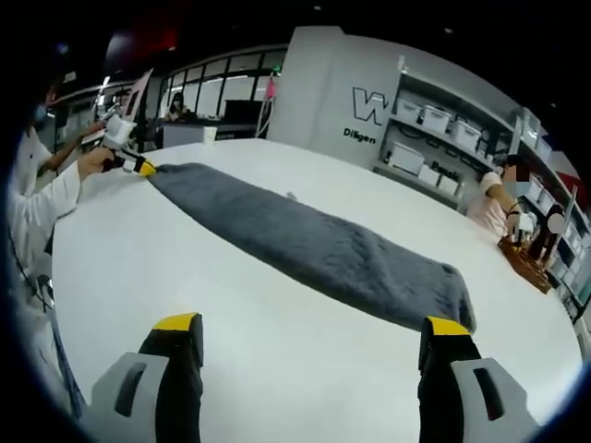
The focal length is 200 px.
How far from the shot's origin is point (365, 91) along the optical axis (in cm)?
209.0

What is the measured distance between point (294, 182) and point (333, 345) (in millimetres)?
448

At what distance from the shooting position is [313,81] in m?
2.163

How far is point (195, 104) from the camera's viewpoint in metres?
3.819

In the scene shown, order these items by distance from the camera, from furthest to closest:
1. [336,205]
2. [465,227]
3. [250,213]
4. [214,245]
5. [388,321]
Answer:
[465,227] > [336,205] > [250,213] > [214,245] > [388,321]

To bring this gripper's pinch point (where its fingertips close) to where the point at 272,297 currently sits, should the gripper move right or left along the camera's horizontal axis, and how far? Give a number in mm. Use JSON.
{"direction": "left", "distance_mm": 46}

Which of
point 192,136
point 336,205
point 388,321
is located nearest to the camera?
point 388,321

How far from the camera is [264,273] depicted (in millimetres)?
225

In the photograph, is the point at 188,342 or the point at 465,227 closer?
the point at 188,342

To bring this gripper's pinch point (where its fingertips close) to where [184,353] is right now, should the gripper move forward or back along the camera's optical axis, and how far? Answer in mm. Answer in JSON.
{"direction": "back", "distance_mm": 67}

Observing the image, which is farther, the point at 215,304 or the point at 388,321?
the point at 388,321

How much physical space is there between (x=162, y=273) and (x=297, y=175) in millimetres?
490

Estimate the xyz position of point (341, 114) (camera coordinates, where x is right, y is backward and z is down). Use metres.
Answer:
(0.501, -2.363, -1.605)

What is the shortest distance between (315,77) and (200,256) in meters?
2.894

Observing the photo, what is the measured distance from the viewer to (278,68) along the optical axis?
2772 mm

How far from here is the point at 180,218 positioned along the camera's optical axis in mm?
276

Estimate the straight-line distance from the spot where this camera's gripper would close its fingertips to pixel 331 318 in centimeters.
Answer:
7.4

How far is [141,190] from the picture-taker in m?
0.320

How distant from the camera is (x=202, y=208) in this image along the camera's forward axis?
302 millimetres

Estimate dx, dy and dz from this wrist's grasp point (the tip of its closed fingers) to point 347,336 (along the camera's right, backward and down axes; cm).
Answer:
(3.1, -4.5, 5.2)

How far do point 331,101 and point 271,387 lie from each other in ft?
9.700

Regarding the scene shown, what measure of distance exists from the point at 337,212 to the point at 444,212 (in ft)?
2.124

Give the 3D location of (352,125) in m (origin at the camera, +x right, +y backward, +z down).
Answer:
(0.648, -2.376, -1.433)

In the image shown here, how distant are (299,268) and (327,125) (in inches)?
108.07

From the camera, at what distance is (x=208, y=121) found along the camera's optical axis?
2.217 metres

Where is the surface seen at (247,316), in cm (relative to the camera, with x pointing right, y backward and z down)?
(-5.6, -17.0, 8.4)
